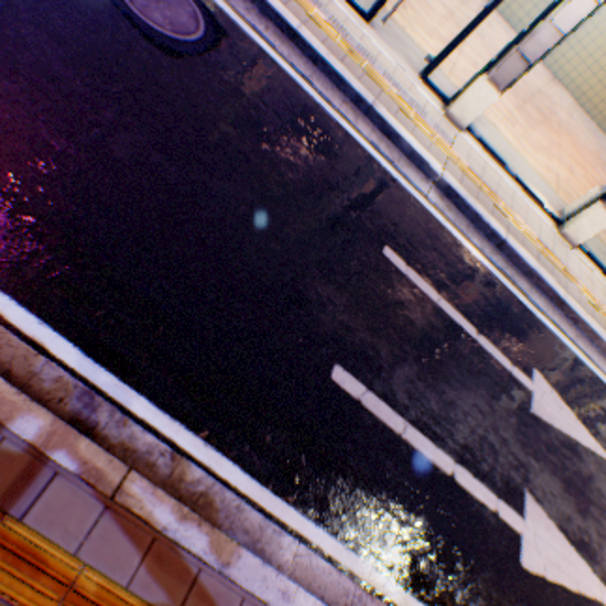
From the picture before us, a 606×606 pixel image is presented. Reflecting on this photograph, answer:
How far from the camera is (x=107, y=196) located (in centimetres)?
500

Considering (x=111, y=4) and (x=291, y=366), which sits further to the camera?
(x=111, y=4)

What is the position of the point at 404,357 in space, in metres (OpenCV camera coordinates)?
(1.09, 0.59, 6.31)

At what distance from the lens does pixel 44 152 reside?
484 centimetres

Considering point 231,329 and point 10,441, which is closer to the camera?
point 10,441

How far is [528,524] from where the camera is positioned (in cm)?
616

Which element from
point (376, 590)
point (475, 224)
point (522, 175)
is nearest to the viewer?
point (376, 590)

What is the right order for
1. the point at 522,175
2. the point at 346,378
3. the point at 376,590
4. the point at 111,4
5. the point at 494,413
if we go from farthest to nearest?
the point at 522,175, the point at 494,413, the point at 111,4, the point at 346,378, the point at 376,590

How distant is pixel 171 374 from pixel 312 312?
172 centimetres

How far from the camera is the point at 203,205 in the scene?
18.4ft

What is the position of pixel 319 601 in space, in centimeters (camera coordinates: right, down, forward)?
(12, 205, 404)

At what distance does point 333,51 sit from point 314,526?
6438 mm

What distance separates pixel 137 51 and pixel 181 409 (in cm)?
380

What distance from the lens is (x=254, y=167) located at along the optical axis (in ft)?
20.9

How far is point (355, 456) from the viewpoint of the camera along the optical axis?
5.19 meters

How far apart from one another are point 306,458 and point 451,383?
2392mm

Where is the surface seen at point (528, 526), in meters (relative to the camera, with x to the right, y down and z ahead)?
(2.38, 2.36, 6.15)

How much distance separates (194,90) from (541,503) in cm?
583

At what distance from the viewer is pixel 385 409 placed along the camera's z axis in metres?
5.72

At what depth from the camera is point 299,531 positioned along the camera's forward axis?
4472 millimetres

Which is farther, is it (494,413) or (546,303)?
(546,303)

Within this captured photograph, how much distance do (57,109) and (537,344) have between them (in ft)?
21.6

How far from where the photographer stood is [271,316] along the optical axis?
5432 millimetres
